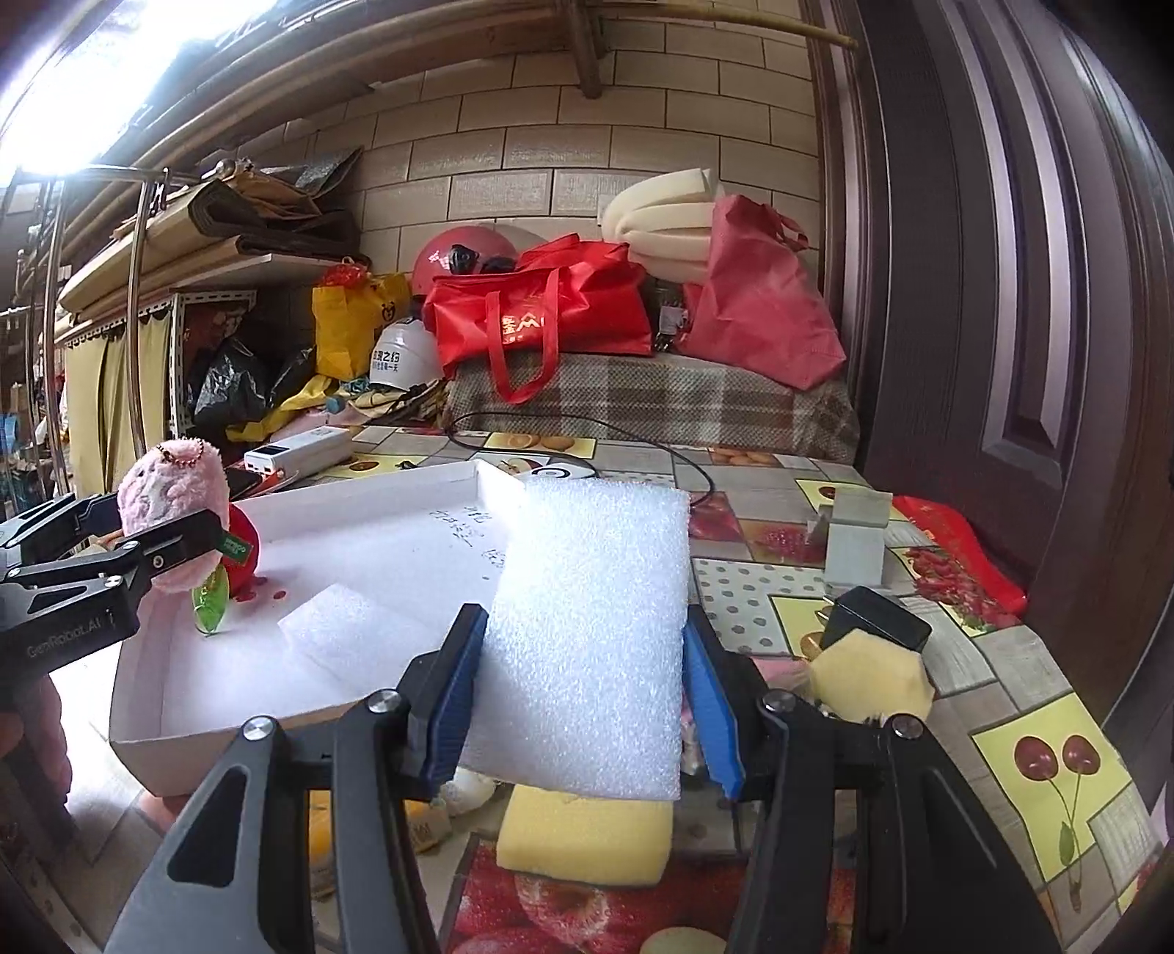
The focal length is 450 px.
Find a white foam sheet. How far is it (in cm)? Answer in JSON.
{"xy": [577, 697], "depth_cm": 9.3}
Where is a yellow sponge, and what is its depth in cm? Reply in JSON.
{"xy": [560, 836], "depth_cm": 11.8}
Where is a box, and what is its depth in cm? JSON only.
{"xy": [417, 541], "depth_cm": 34.5}
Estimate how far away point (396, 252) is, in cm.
100.7
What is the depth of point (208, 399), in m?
0.782
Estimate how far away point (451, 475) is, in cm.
40.8
